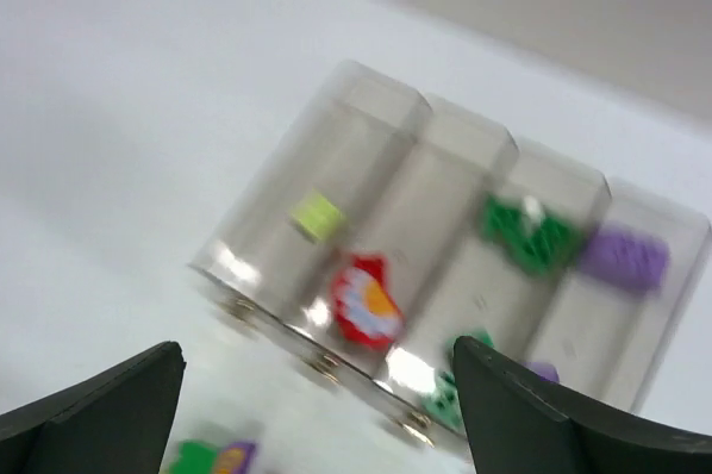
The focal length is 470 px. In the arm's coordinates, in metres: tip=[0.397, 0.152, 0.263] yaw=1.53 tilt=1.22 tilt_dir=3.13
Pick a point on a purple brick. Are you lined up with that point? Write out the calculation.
Purple brick: at (631, 261)
Spot straight below the gripper: (350, 416)
Offset right in the image: about 0.218 m
Offset up in the image: about 0.106 m
Image right, in the arm's axes = (cos(yaw), sin(yaw)) = (cos(1.53), sin(1.53)) = (0.041, 0.999)
Image up, in the arm's axes = (-sin(yaw), cos(yaw)) = (-0.999, 0.041)
Move = offset right * image right + offset up * image up = 0.218 * (0.041, 0.999) + 0.106 * (-0.999, 0.041) = (-0.097, 0.222) m
Goal = tip + move = (0.397, 0.152) + (-0.097, 0.222) = (0.300, 0.374) m
Distance to move = sqrt((-0.097)^2 + 0.222^2) = 0.242 m
Lined up (within 0.02 m)? 0.242 >= 0.02, so no
